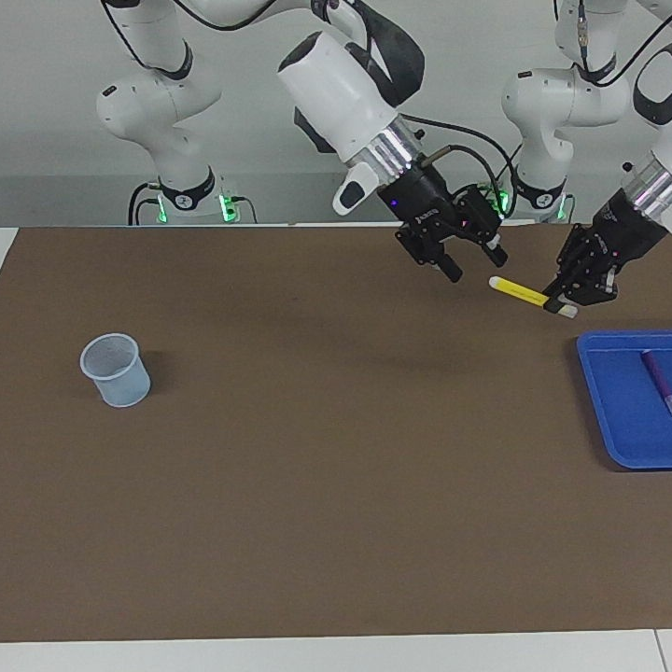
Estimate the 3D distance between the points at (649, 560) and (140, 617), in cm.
73.1
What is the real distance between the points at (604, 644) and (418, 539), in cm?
28.2
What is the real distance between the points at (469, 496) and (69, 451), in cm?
64.7
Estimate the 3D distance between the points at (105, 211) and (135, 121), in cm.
102.9
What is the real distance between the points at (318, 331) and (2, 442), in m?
0.555
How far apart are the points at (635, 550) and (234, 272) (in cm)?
86.2
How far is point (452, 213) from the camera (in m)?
0.694
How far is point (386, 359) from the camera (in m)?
1.044
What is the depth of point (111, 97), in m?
1.051
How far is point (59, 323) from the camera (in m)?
1.078
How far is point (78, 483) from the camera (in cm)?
89.9
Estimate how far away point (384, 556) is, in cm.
84.4
